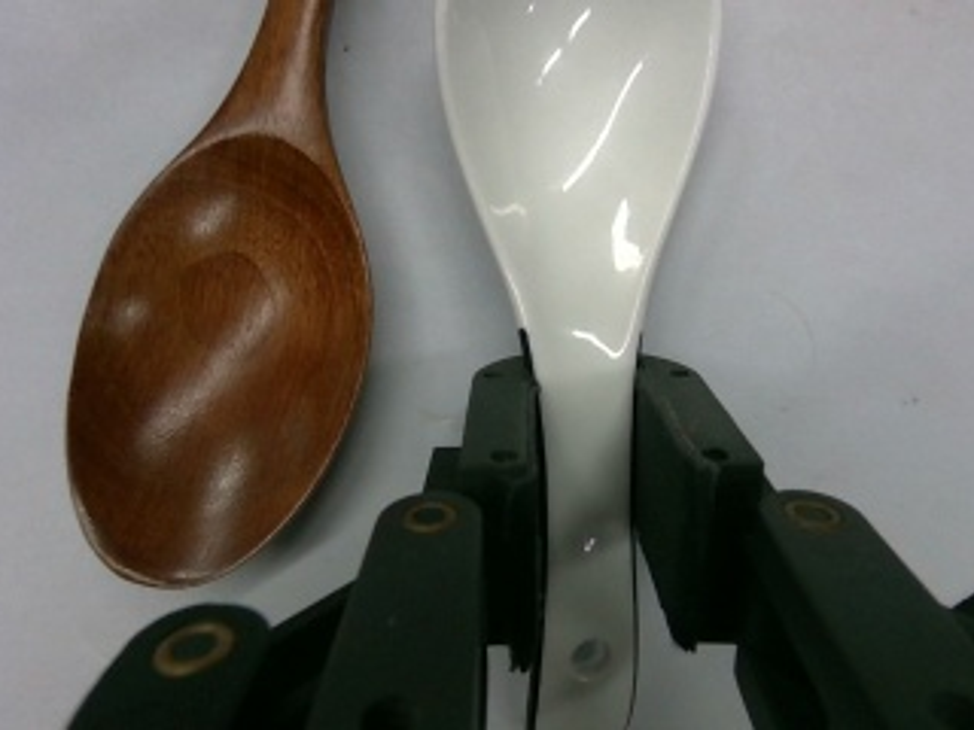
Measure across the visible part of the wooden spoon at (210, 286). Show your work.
Physical span: about 4.0 cm
Endpoints: (103, 259), (369, 326)
Span in pixels = sqrt((369 - 103)^2 + (326 - 259)^2) = 274 px
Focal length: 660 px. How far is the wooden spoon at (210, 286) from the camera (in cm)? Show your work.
Distance = focal length * physical span / span in pixels = 660 * 4.0 / 274 = 9.6 cm
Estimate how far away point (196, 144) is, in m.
0.097
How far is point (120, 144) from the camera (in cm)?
10.7
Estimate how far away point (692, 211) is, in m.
0.111
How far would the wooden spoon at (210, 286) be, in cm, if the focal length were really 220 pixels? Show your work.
Distance = focal length * physical span / span in pixels = 220 * 4.0 / 274 = 3.2 cm
